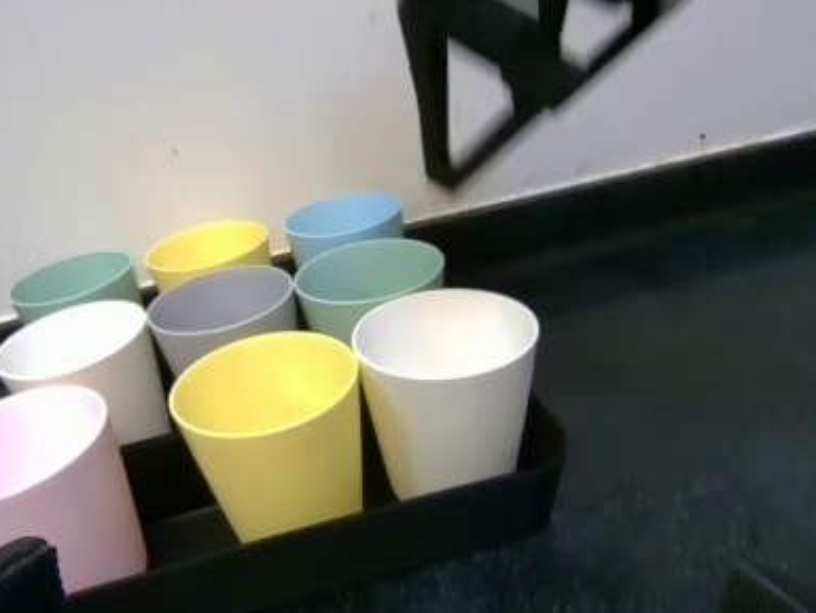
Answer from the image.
<question>Taking the black tray seen at (219, 580) as reference, does the white cup seen at (444, 344) lie to the right or left of it in the picture?
a: left
b: right</question>
<answer>b</answer>
<question>To land on the white cup seen at (444, 344), should the black tray seen at (219, 580) move up or down on screen?
a: down
b: up</question>
<answer>b</answer>
<question>If the black tray seen at (219, 580) were slid to the yellow cup seen at (265, 408), which way would it move in the image, down or up?
a: down
b: up</question>
<answer>b</answer>
<question>Horizontal direction for moving the yellow cup seen at (265, 408) to the white cup seen at (444, 344)? (left/right)
a: left
b: right</question>
<answer>b</answer>
<question>Is the yellow cup seen at (265, 408) wider than 160 mm across?
a: No
b: Yes</question>
<answer>a</answer>
<question>Does the white cup seen at (444, 344) measure under 100 mm across?
a: No
b: Yes</question>
<answer>b</answer>
